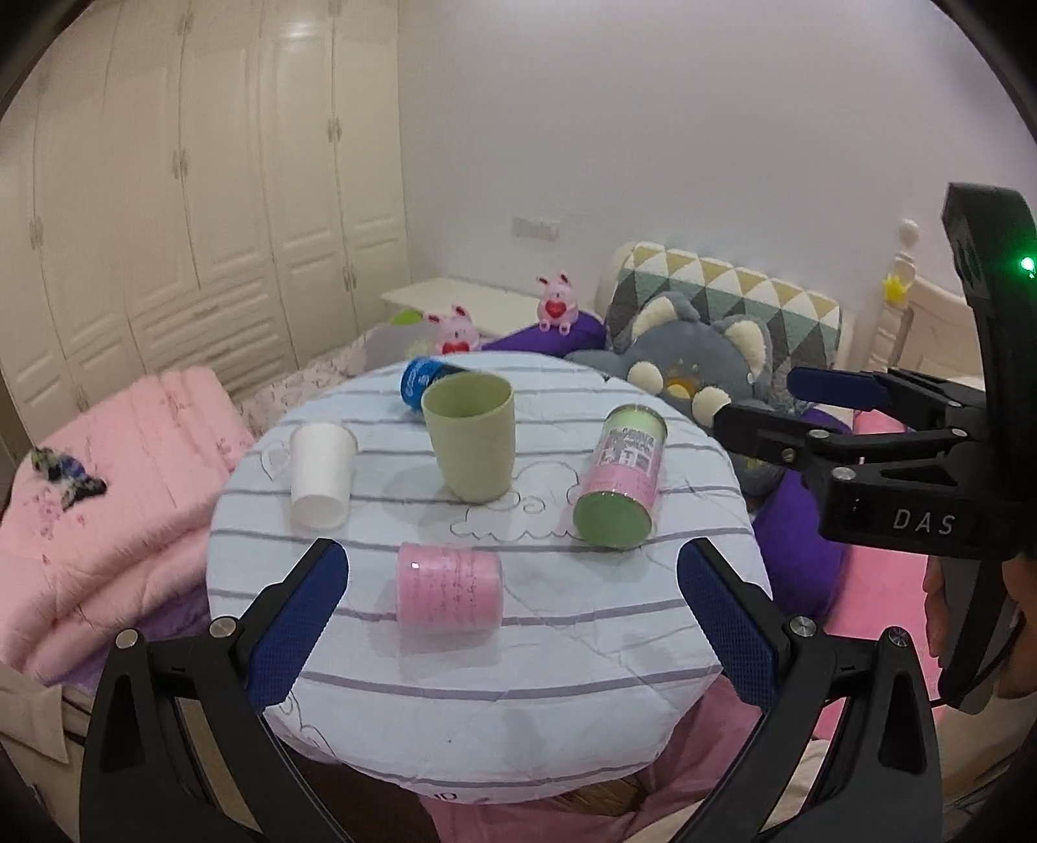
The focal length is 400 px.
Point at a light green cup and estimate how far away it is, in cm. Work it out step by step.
Pixel: (473, 472)
Endpoints: (465, 371), (474, 503)
Apparent size = √((474 − 465)² + (503 − 371)²) = 132 px
True size ≈ 12.0 cm
Depth = focal length × true size / apparent size = 400 × 12.0 / 132 = 36.4 cm
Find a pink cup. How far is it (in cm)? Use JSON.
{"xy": [448, 589], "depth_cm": 23.5}
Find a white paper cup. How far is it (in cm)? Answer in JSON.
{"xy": [322, 446], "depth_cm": 34.2}
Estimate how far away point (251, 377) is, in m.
1.713
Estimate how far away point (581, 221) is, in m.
1.312
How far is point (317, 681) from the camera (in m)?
0.214
